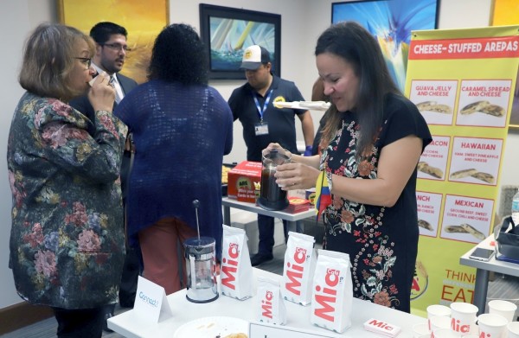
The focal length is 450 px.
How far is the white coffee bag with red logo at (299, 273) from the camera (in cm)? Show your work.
Opposite edges: (303, 233), (294, 303)
True size ~ 18.2 cm
Size in the image = sqrt((303 - 294)**2 + (303 - 233)**2) = 71 px
Depth = focal length * true size / size in the image = 450 * 18.2 / 71 = 115.4 cm
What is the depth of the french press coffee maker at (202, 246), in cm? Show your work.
Opposite edges: (198, 200), (202, 303)
True size ~ 28.8 cm
Size in the image = sqrt((202 - 198)**2 + (303 - 200)**2) = 103 px
Depth = focal length * true size / size in the image = 450 * 28.8 / 103 = 125.8 cm
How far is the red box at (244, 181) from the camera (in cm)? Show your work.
Opposite edges: (244, 160), (244, 202)
True size ~ 24.1 cm
Size in the image = 202 - 160 = 42 px
Depth = focal length * true size / size in the image = 450 * 24.1 / 42 = 258.2 cm
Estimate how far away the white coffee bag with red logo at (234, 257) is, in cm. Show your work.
Opposite edges: (236, 227), (236, 298)
True size ~ 19.6 cm
Size in the image = 298 - 227 = 71 px
Depth = focal length * true size / size in the image = 450 * 19.6 / 71 = 124.2 cm
